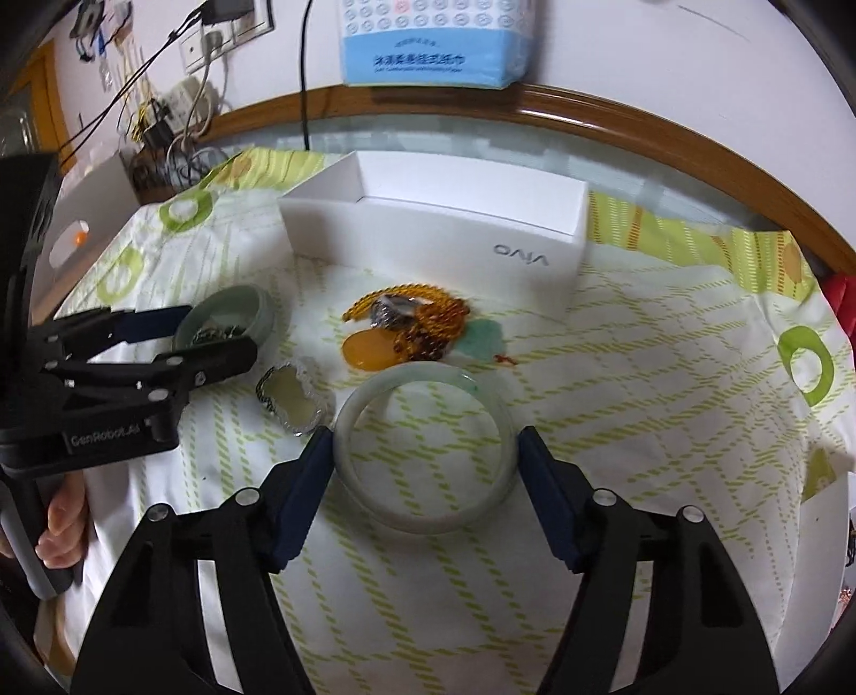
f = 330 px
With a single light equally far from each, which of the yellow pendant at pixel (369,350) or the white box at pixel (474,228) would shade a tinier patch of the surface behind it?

the yellow pendant

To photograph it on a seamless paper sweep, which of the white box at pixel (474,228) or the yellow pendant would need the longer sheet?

the white box

